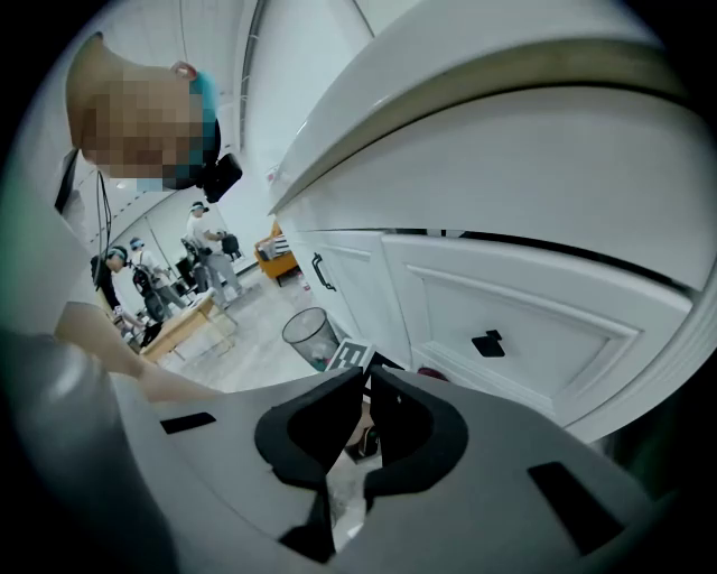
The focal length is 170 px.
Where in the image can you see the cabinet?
(527, 313)

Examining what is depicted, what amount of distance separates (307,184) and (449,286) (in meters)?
0.28

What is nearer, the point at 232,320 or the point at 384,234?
the point at 384,234

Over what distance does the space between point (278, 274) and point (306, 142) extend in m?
1.94

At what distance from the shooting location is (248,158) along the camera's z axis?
255.0cm

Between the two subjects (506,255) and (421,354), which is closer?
(506,255)

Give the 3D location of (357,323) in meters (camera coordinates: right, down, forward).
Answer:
(-0.014, 0.120, 0.514)

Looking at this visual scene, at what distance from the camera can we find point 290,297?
164.3 centimetres

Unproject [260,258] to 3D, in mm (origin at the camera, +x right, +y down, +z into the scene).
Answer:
(-1155, -295, 1739)

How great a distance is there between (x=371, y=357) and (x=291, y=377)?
0.87 m

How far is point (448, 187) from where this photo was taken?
0.365 ft

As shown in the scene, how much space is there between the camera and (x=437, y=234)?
0.492ft

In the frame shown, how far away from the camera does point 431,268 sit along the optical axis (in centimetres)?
16.5

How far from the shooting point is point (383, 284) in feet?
0.86

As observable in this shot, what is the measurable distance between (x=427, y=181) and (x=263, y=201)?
4.15 m

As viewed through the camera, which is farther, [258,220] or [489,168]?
[258,220]

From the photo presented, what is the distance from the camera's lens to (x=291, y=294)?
66.83 inches

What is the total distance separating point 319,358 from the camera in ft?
2.50
